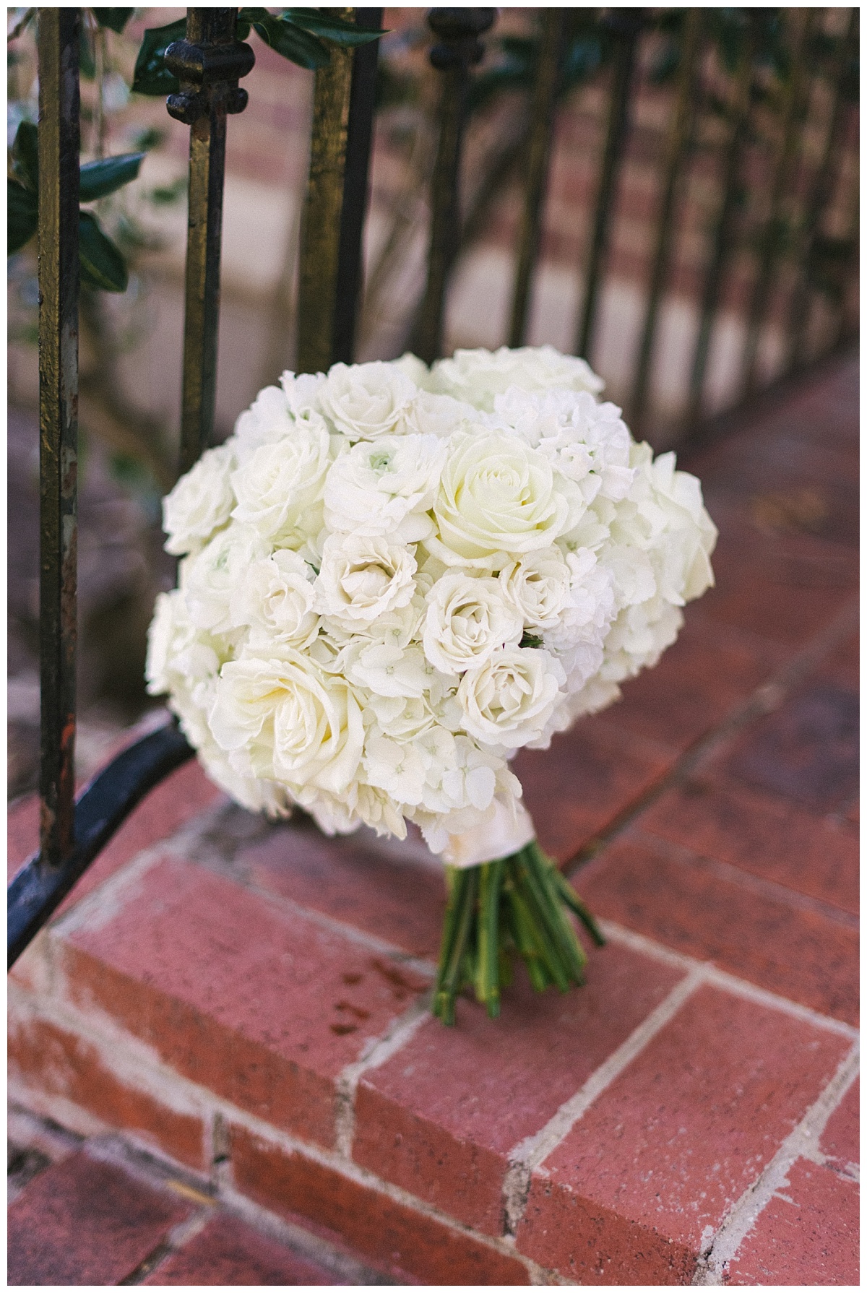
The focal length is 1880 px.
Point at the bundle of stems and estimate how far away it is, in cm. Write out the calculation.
Position in the image: (509, 929)
Endpoints: (433, 997), (566, 880)
Size in the image = √((566 − 433)² + (997 − 880)²) = 177 px
Actual size ≈ 9.0 cm
Distance = focal length × actual size ÷ size in the image = 1880 × 9.0 ÷ 177 = 95.6 cm
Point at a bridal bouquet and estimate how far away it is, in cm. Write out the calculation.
Position in the image: (427, 615)
Endpoints: (438, 362), (438, 1014)
Size in the image = 1014 − 362 = 652 px
Actual size ≈ 28.6 cm
Distance = focal length × actual size ÷ size in the image = 1880 × 28.6 ÷ 652 = 82.5 cm
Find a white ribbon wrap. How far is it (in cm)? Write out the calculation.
Position in the image: (492, 837)
Endpoints: (444, 862), (529, 816)
Size in the image = √((529 − 444)² + (862 − 816)²) = 97 px
Actual size ≈ 4.7 cm
Distance = focal length × actual size ÷ size in the image = 1880 × 4.7 ÷ 97 = 91.1 cm
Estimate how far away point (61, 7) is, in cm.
80.3
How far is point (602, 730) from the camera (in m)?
1.22
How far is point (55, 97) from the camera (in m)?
0.82
